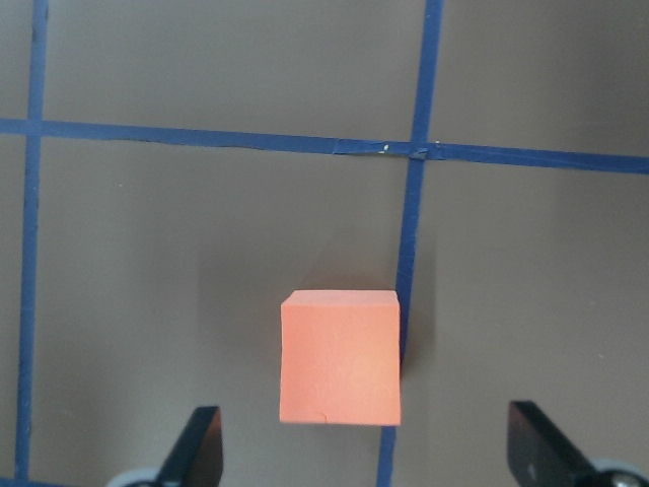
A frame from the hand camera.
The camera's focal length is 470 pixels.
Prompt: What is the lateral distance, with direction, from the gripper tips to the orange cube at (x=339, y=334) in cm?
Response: Close to 0.6 cm left.

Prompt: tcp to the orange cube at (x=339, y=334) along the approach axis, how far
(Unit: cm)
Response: 7.0 cm or so.

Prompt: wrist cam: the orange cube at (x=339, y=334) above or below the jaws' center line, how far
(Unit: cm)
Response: 0.7 cm up in the tool frame.

